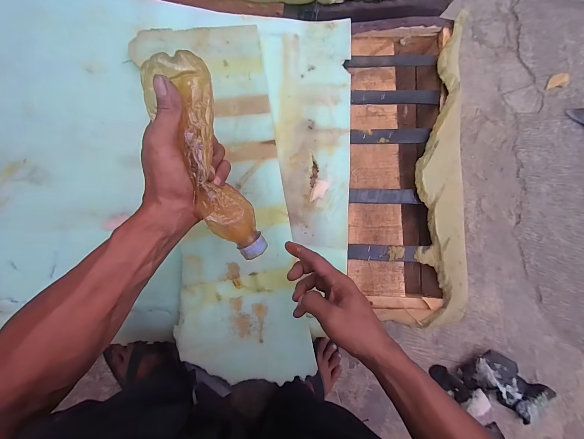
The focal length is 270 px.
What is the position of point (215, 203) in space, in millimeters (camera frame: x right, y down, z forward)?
(-78, -17, 275)

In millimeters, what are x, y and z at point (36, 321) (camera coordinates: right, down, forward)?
(-232, 93, 246)

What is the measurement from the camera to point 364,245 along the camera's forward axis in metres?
0.492

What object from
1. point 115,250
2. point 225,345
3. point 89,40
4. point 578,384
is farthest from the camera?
point 578,384

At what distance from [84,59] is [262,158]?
346 millimetres

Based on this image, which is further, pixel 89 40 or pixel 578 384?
pixel 578 384

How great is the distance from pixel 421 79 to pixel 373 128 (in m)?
0.199

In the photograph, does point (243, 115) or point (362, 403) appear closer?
point (243, 115)

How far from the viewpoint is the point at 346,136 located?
0.498 metres

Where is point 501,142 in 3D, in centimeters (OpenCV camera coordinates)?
(56.2, -20.5, 72.5)

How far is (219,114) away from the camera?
1.541 ft

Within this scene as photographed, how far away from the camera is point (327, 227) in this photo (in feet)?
1.565

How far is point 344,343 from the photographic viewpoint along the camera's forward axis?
29.4 centimetres

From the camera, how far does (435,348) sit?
2.077ft

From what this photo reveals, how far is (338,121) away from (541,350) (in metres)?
0.753

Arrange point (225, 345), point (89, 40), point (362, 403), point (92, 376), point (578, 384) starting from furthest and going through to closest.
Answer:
point (578, 384) → point (362, 403) → point (92, 376) → point (89, 40) → point (225, 345)

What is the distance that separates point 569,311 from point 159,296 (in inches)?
37.78

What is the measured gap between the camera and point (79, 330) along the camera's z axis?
25.5cm

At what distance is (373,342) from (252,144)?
352 mm

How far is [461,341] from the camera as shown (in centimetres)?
64.7

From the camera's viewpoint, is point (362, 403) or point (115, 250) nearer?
point (115, 250)

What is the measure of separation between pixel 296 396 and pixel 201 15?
2.546ft

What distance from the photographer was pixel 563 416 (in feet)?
2.163
